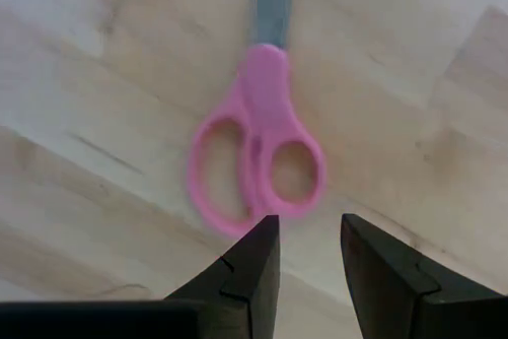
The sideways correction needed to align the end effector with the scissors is 2.2 cm left.
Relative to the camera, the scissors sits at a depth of 12.8 cm.
